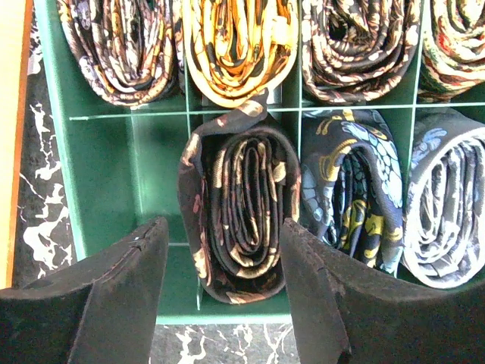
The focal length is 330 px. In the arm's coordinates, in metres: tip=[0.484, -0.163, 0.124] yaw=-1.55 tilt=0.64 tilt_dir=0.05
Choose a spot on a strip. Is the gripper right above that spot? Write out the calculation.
Strip: pixel (466, 164)
Where the gripper would land: (224, 198)
Gap right in the image ≈ 0.131 m
Gap up in the image ≈ 0.021 m
Image right, in the arm's axes = (cos(yaw), sin(yaw)) = (cos(-1.55), sin(-1.55)) = (0.021, -1.000)
Image up, in the arm's axes = (-sin(yaw), cos(yaw)) = (1.000, 0.021)
Move = gap right × image right + gap up × image up = 0.131 × (0.021, -1.000) + 0.021 × (1.000, 0.021) = (0.024, -0.131) m
Goal = tip + move = (0.484, -0.163) + (0.024, -0.131) = (0.508, -0.294) m
Distance to move = √(0.024² + (-0.131)²) = 0.133 m
Lined up (within 0.02 m)? 0.133 ≥ 0.02, so no
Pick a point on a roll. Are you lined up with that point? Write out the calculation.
Roll: pixel (352, 185)
Where the gripper would land: (224, 198)
Gap right in the image ≈ 0.074 m
Gap up in the image ≈ 0.006 m
Image right, in the arm's axes = (cos(yaw), sin(yaw)) = (cos(-1.55), sin(-1.55)) = (0.021, -1.000)
Image up, in the arm's axes = (-sin(yaw), cos(yaw)) = (1.000, 0.021)
Move = gap right × image right + gap up × image up = 0.074 × (0.021, -1.000) + 0.006 × (1.000, 0.021) = (0.008, -0.074) m
Goal = tip + move = (0.484, -0.163) + (0.008, -0.074) = (0.492, -0.237) m
Distance to move = √(0.008² + (-0.074)²) = 0.074 m
Lined up (within 0.02 m)? 0.074 ≥ 0.02, so no
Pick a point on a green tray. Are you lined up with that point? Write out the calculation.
Green tray: pixel (120, 143)
Where the gripper would land: (224, 198)
Gap right in the image ≈ -0.074 m
Gap up in the image ≈ 0.026 m
Image right, in the arm's axes = (cos(yaw), sin(yaw)) = (cos(-1.55), sin(-1.55)) = (0.021, -1.000)
Image up, in the arm's axes = (-sin(yaw), cos(yaw)) = (1.000, 0.021)
Move = gap right × image right + gap up × image up = -0.074 × (0.021, -1.000) + 0.026 × (1.000, 0.021) = (0.024, 0.075) m
Goal = tip + move = (0.484, -0.163) + (0.024, 0.075) = (0.508, -0.088) m
Distance to move = √(0.024² + 0.075²) = 0.079 m
Lined up (within 0.02 m)? 0.079 ≥ 0.02, so no
